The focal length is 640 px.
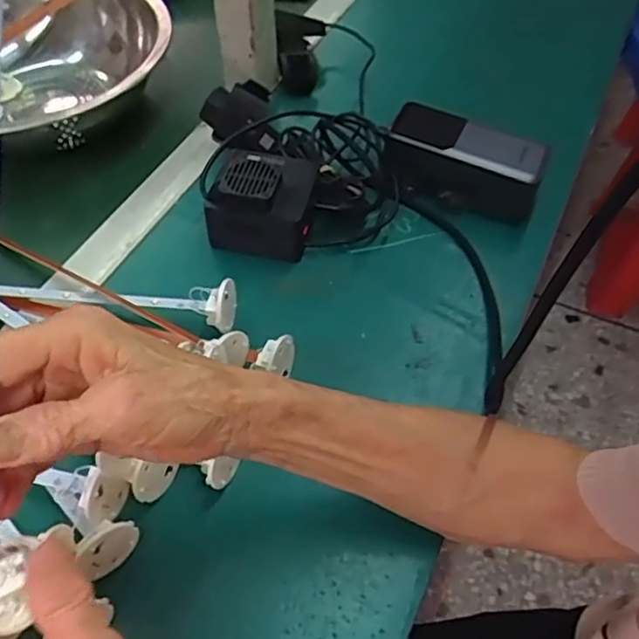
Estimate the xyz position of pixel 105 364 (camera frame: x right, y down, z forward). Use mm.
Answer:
(-88, 19, 264)

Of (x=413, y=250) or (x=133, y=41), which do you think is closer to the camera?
(x=413, y=250)

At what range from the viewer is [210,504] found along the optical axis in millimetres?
383

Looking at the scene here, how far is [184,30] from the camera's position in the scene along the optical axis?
0.786 meters

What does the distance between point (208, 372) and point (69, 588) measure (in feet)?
0.330

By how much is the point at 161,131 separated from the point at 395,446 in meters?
0.416

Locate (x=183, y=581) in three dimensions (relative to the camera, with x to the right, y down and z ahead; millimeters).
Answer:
(-76, 146, 357)

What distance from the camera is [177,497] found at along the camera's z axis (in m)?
0.383

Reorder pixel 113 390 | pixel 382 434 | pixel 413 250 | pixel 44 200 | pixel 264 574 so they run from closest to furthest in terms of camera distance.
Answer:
pixel 113 390 < pixel 382 434 < pixel 264 574 < pixel 413 250 < pixel 44 200

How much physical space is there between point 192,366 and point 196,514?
143 millimetres

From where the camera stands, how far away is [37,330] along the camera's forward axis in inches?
10.11

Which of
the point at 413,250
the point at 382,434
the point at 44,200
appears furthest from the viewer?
the point at 44,200

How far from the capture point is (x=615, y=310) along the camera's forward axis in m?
1.421

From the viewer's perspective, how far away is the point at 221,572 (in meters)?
0.364

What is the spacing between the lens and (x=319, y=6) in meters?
0.797

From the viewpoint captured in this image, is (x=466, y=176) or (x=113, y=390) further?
(x=466, y=176)

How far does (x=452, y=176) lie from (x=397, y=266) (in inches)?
3.63

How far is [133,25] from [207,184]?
245 millimetres

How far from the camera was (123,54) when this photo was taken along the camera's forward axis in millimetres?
621

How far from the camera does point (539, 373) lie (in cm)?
136.3

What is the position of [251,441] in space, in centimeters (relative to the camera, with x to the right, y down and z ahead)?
(-3.1, 5.7, 29.8)

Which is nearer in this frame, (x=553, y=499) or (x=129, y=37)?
(x=553, y=499)

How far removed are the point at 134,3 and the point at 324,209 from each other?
1.040 ft
